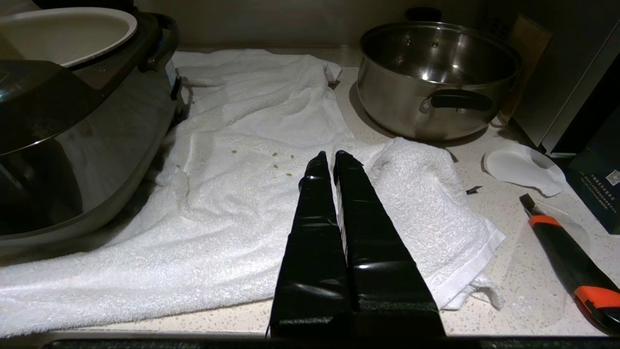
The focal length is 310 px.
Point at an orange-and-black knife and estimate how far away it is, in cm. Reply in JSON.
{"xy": [571, 257], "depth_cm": 33.8}
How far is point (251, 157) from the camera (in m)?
0.452
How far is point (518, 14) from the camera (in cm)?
49.6
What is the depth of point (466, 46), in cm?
55.7
